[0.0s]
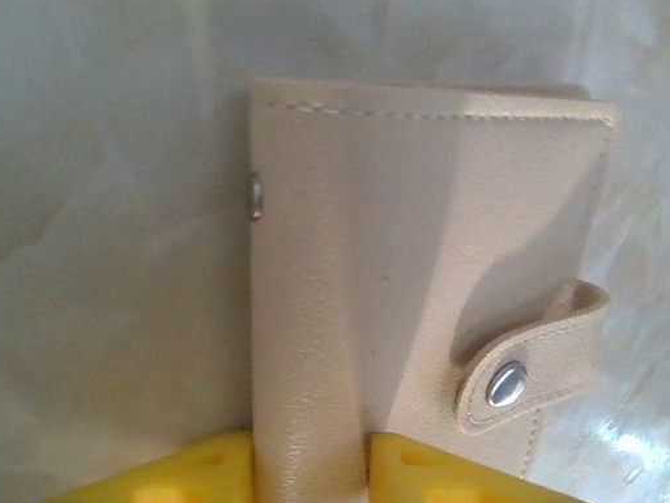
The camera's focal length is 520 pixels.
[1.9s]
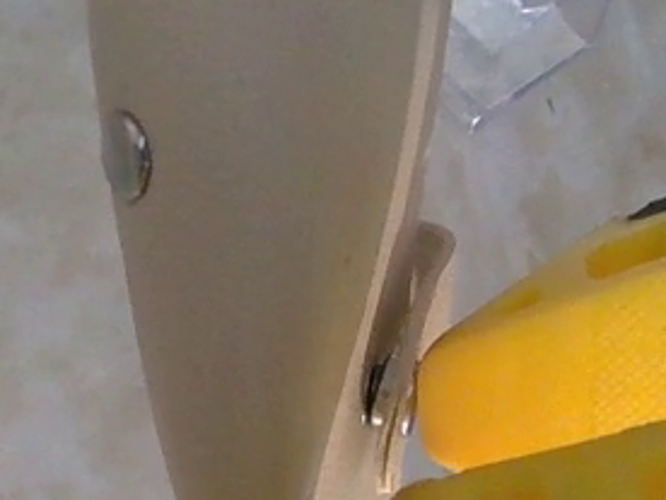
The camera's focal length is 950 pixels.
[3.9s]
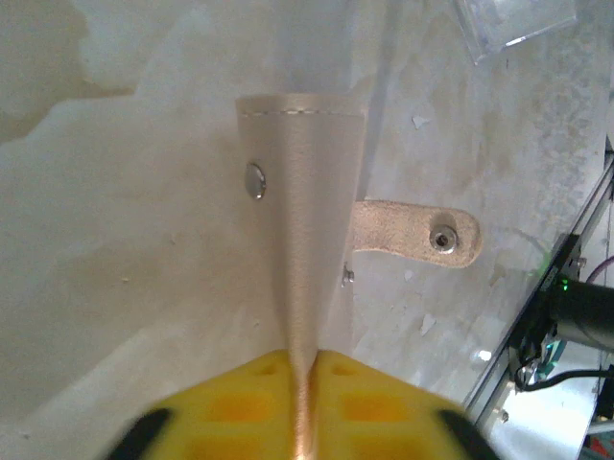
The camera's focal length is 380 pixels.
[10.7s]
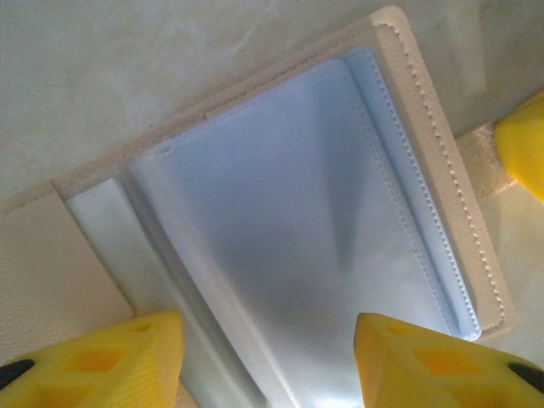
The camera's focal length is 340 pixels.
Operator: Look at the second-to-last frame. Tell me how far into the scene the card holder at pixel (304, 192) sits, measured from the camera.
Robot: Roughly 8 centimeters.
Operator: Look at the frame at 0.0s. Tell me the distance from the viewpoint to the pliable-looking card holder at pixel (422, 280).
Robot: Close to 8 centimeters.
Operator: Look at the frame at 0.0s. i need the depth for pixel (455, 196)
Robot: About 8 centimeters from the camera.
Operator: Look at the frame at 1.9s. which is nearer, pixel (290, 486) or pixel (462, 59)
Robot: That would be pixel (290, 486).
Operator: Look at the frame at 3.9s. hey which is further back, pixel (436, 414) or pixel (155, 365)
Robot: Pixel (155, 365), I'd say.
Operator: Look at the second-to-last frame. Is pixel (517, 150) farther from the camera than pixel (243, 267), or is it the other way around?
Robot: Pixel (517, 150) is the more distant one.
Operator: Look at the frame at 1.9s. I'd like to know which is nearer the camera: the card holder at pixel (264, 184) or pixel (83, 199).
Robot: Should be the card holder at pixel (264, 184).
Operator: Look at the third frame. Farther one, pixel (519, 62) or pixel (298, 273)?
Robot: The farther one is pixel (519, 62).
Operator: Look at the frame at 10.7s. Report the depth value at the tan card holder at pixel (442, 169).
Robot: Somewhere near 10 centimeters.
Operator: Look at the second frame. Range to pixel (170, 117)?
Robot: Pixel (170, 117) sits about 7 centimeters away.
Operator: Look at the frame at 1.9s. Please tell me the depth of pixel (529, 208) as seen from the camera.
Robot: Pixel (529, 208) sits about 35 centimeters away.
